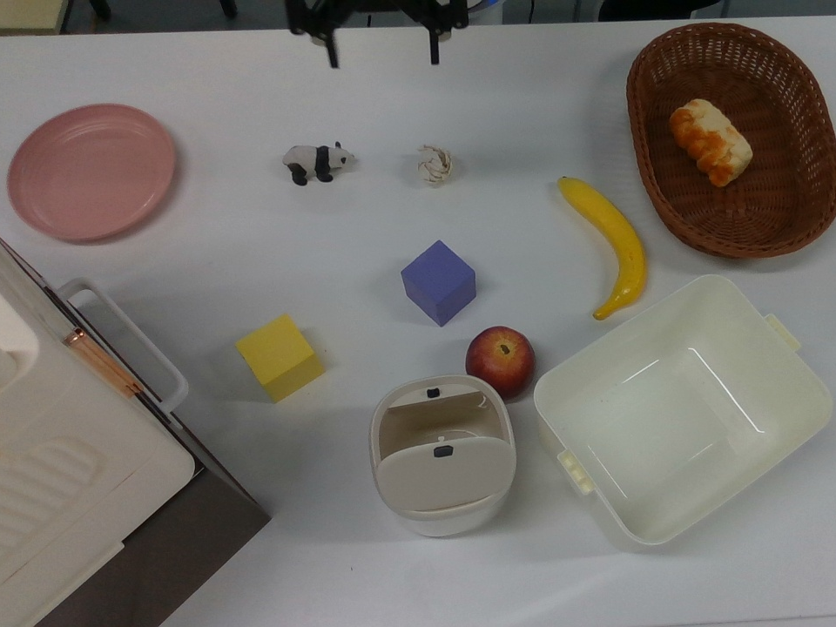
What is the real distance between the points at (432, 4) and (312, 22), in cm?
10.1
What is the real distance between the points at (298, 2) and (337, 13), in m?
0.031
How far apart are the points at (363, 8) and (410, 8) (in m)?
0.038
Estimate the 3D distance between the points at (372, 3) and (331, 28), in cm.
4.4
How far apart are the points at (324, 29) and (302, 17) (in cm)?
2.0
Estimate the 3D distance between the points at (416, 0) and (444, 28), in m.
0.033
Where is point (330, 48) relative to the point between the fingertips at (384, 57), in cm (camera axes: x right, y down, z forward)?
-4.1, 0.3, -3.1
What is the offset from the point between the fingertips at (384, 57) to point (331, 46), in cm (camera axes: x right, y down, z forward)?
-4.0, 0.2, -3.4
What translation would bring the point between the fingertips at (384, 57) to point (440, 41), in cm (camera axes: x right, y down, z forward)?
5.2, -0.7, -2.1
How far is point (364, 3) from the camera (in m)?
0.621
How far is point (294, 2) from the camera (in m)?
0.611
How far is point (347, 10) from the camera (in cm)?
61.8
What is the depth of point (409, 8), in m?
0.623
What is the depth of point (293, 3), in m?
0.613
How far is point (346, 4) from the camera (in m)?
0.613
